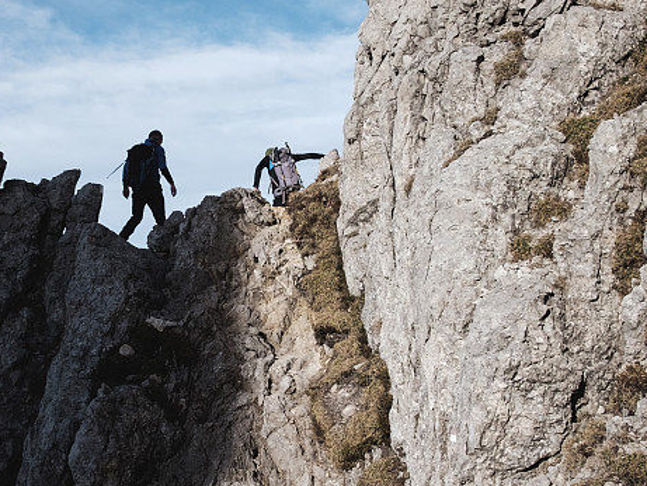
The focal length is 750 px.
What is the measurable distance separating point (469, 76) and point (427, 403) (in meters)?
9.47

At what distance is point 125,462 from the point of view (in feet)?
77.6

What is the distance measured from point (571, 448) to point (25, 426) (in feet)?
63.7

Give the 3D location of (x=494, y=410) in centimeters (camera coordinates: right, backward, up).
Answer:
(367, -1592, -359)

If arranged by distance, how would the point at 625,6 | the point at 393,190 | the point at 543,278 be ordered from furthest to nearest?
the point at 393,190 → the point at 625,6 → the point at 543,278

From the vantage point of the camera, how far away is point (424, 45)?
23.9 meters

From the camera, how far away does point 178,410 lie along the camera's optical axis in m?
25.3

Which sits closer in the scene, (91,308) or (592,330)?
(592,330)

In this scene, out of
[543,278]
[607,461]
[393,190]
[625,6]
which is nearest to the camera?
[607,461]

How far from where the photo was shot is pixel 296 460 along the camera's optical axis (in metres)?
22.9

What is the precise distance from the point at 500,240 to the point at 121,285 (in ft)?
48.2

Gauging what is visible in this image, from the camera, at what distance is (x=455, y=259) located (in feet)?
59.5

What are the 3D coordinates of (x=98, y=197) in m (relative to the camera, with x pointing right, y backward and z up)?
(-9.05, -31.79, 1.89)

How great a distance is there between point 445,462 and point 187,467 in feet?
32.3

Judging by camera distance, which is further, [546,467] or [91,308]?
[91,308]

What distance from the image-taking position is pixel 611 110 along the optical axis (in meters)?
18.3

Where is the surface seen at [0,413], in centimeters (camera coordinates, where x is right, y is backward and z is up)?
(-1085, -2726, -575)

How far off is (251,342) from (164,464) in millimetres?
4671

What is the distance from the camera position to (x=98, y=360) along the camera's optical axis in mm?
25725

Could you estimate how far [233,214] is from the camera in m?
29.4

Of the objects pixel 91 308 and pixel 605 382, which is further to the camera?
pixel 91 308

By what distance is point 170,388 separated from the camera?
1005 inches

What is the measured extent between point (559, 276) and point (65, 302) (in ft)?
61.8
